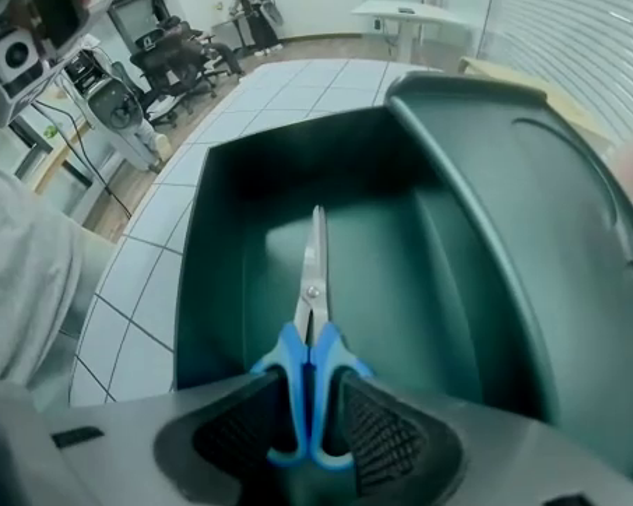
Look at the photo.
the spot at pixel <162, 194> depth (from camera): 20 cm
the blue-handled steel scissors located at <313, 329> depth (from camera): 11 cm
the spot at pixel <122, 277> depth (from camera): 16 cm
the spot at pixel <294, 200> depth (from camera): 16 cm
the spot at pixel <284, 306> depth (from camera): 13 cm
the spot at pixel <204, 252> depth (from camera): 10 cm
